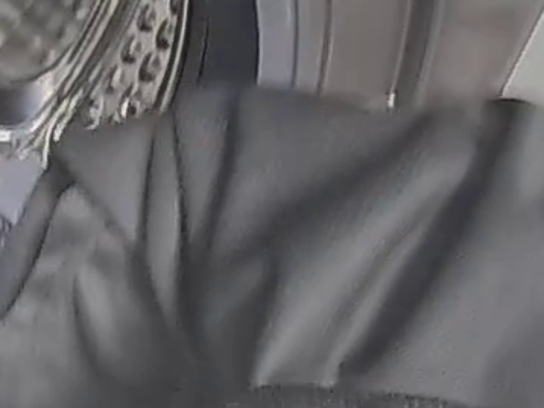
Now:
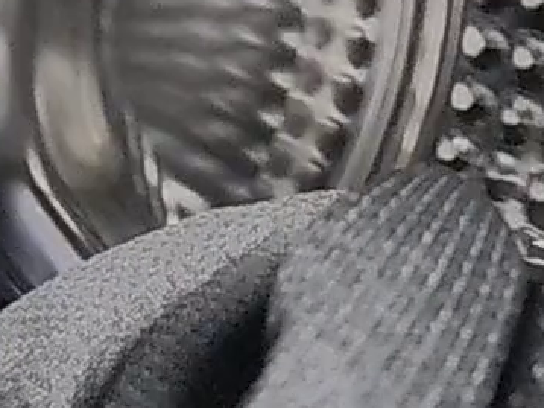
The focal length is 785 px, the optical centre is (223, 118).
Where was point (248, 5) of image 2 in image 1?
out of view
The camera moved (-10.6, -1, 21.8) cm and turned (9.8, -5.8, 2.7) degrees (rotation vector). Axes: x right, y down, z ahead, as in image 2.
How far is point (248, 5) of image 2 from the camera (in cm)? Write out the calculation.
Match in image 1: out of view, so can't triangulate
Depth ≈ 34.9 cm
